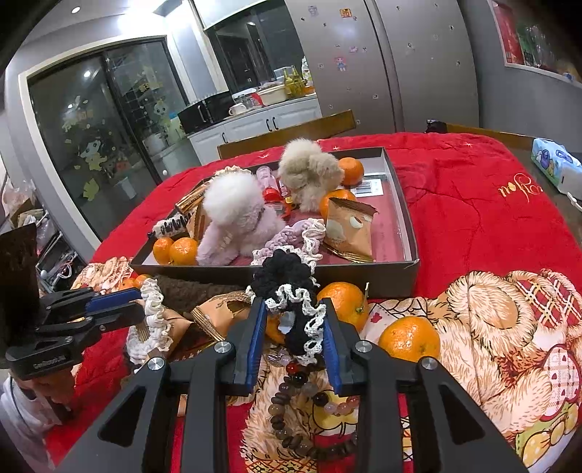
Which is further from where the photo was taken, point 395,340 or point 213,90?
point 213,90

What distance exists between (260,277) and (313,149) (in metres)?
0.17

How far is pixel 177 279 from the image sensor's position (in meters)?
0.20

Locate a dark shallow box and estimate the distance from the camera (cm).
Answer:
(363, 274), 13.9 cm

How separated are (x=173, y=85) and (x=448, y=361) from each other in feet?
8.84

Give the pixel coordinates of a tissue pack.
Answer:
(552,163)

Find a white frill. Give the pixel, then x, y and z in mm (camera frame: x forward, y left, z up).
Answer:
(286,287), at (119, 2, -27)

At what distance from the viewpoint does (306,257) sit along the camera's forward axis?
17.4cm

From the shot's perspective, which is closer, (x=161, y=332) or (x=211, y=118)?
(x=161, y=332)

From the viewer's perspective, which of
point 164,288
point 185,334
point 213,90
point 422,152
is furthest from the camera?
point 213,90

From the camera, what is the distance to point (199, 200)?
0.995 feet

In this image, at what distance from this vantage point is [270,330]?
0.453 ft

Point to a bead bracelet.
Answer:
[291,400]

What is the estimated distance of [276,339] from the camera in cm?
14.0

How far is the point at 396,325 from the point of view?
0.360 ft

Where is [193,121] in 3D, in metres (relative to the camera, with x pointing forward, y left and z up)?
(1.720, 0.881, 1.061)

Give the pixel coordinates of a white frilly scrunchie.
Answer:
[154, 320]

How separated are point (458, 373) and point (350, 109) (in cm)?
121.7

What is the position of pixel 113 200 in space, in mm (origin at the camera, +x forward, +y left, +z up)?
(1326, 1378, 300)

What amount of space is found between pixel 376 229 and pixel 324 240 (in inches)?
2.12

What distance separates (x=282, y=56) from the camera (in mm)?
1520

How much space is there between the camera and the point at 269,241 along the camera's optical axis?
8.38 inches
